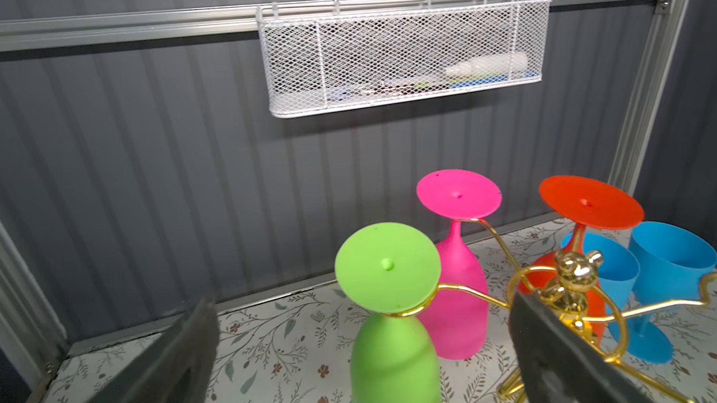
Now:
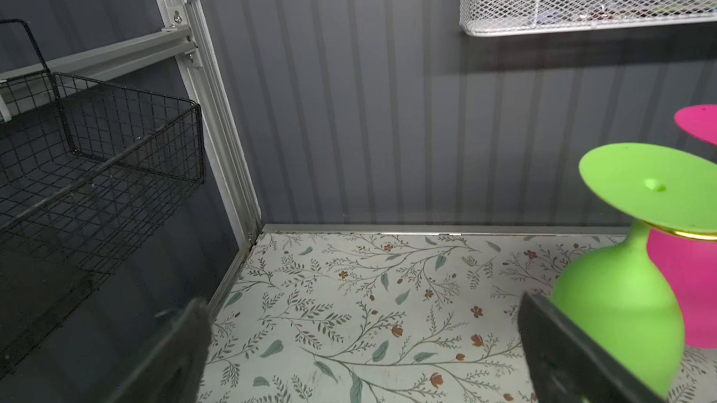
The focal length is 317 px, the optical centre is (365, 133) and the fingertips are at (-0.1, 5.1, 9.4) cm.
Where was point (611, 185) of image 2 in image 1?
[354, 273]
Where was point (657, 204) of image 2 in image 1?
[382, 287]
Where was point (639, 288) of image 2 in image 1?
[398, 344]
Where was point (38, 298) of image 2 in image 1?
out of view
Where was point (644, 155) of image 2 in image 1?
[387, 234]
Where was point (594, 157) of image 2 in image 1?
[352, 242]
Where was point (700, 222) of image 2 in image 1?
[403, 301]
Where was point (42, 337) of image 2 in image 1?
out of view
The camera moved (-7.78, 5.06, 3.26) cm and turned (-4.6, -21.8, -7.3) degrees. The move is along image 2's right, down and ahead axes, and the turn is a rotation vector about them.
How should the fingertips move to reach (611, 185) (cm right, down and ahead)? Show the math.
In image 1: (354, 273)
Lens distortion: small
With the camera's turn undone = (354, 273) rotated by (4.6, 21.8, 7.3) degrees = (460, 255)
Parallax in x = 460 - 611 = -151 px
Pixels from centre = 460 - 365 = 95 px
Depth = (focal length × move right - pixels from centre × move ahead) / parallax = (317 × (-7.78) - 95 × 3.26) / (-151) = (-2466.26 - 309.7) / (-151) = -2775.96 / (-151) = 18.4 cm
Right of the camera ≈ 14.3 cm
Down from the camera ≈ 2.8 cm
Offset = (right, down, depth) - fingertips = (14.3, 2.8, 18.4) - (-0.1, 5.1, 9.4) = (14.4, -2.3, 9.0) cm
If I closed now, would that point be between the fingertips? no
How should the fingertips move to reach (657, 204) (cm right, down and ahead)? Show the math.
In image 1: (382, 287)
Lens distortion: small
With the camera's turn undone = (382, 287) rotated by (4.6, 21.8, 7.3) degrees = (488, 277)
Parallax in x = 488 - 657 = -169 px
Pixels from centre = 488 - 365 = 123 px
Depth = (focal length × move right - pixels from centre × move ahead) / parallax = (317 × (-7.78) - 123 × 3.26) / (-169) = (-2466.26 - 400.98) / (-169) = -2867.24 / (-169) = 17.0 cm
Right of the camera ≈ 15.7 cm
Down from the camera ≈ 3.6 cm
Offset = (right, down, depth) - fingertips = (15.7, 3.6, 17.0) - (-0.1, 5.1, 9.4) = (15.8, -1.5, 7.6) cm
If I closed now, would that point be between the fingertips? no
